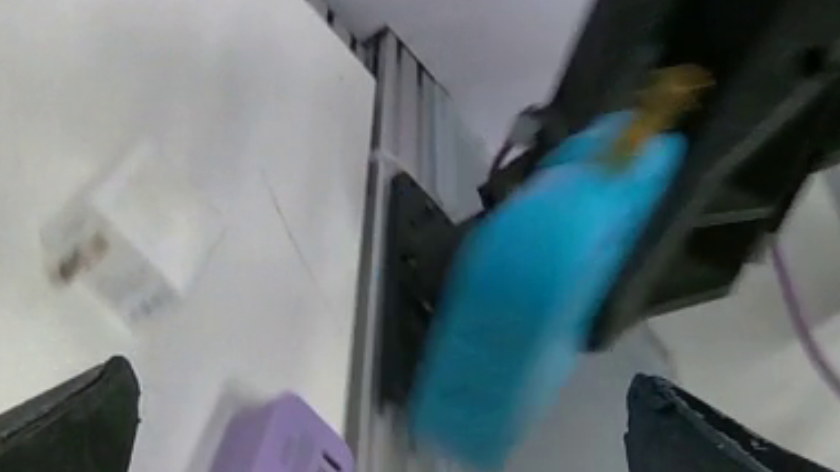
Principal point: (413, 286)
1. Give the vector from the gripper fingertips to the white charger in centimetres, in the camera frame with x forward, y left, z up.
(17.6, 10.0, 3.2)
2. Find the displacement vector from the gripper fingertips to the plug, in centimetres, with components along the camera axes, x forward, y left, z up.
(-2.3, -2.4, 1.6)
